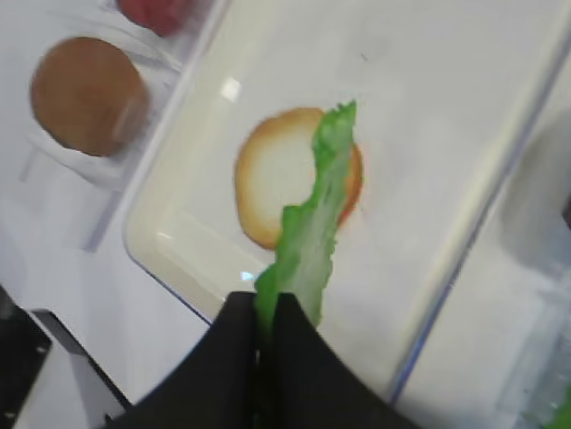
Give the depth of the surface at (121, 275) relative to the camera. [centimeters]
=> About 44.8 centimetres
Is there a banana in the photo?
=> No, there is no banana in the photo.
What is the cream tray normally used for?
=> It is normally used for holding or carrying things such as food.
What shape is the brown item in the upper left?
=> It is round, like a flat disc.
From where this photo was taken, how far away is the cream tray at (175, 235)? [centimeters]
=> About 41.7 centimetres
